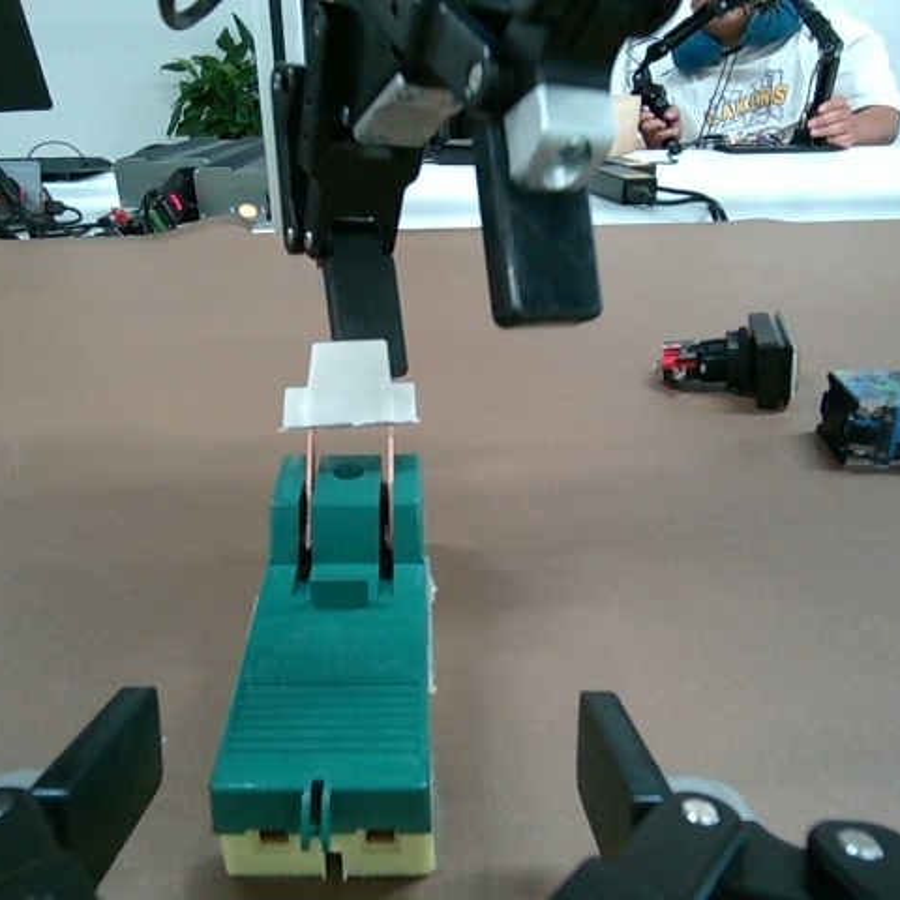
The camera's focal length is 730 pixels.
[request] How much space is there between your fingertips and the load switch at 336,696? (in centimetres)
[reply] 1.4
